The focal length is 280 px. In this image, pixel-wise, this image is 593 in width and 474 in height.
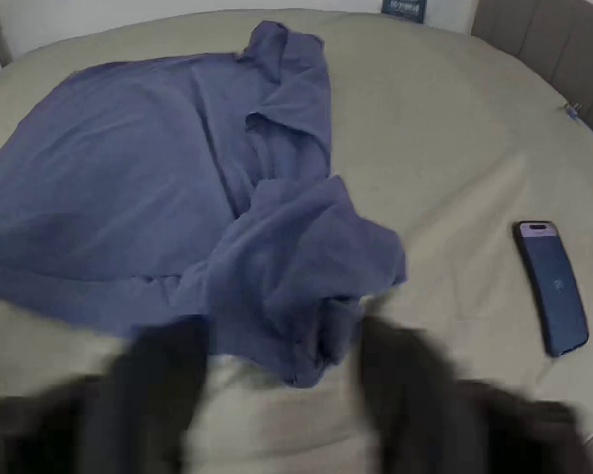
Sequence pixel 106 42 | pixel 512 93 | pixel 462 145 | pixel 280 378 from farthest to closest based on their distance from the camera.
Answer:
1. pixel 106 42
2. pixel 512 93
3. pixel 462 145
4. pixel 280 378

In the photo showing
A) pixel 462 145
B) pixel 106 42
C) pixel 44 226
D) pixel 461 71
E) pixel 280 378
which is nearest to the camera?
pixel 280 378

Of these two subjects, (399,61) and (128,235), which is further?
(399,61)

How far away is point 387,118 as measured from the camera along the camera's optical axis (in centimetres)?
32.2

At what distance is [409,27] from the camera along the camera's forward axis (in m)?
0.61

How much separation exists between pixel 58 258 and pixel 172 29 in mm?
700

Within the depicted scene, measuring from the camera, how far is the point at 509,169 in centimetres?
27.7

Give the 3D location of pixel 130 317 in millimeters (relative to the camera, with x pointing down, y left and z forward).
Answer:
(63, 121, 176)

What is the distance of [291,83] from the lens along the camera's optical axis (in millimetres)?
311

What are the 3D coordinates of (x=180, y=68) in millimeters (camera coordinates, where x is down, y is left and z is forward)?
(-269, 191, 364)

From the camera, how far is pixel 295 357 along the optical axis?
0.501ft

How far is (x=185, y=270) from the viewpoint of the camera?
19.8 centimetres

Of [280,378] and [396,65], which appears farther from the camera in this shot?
[396,65]

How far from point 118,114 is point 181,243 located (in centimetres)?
24.5

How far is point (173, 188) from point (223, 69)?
25.0cm

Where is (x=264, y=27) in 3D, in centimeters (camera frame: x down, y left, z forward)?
(-32.1, 4.9, 33.9)

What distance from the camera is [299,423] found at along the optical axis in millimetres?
153

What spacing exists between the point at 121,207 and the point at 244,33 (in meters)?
0.52

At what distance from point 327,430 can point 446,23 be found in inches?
49.26

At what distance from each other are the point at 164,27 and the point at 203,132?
637 mm

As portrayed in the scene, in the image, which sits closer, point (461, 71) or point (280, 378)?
point (280, 378)

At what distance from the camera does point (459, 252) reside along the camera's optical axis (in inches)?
8.82

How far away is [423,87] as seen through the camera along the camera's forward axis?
0.38 m
